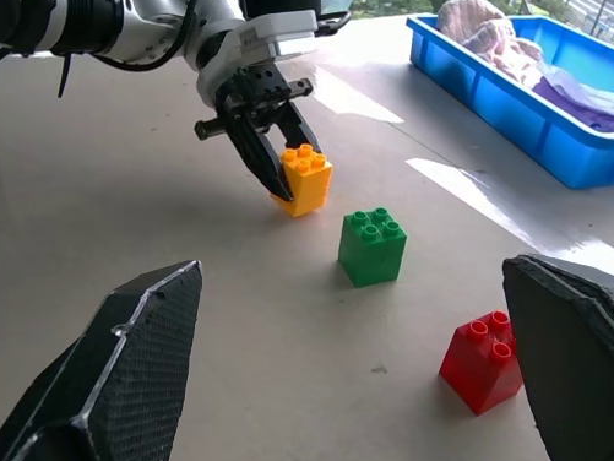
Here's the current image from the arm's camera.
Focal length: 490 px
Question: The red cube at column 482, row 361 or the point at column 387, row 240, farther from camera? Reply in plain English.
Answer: Between the red cube at column 482, row 361 and the point at column 387, row 240, the one lying at greater depth is the point at column 387, row 240.

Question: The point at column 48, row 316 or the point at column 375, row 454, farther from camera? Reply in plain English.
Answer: Between the point at column 48, row 316 and the point at column 375, row 454, the one lying at greater depth is the point at column 48, row 316.

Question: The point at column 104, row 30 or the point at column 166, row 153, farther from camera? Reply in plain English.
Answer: Between the point at column 104, row 30 and the point at column 166, row 153, the one lying at greater depth is the point at column 166, row 153.

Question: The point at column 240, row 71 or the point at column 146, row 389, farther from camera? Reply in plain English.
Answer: Between the point at column 240, row 71 and the point at column 146, row 389, the one lying at greater depth is the point at column 240, row 71.

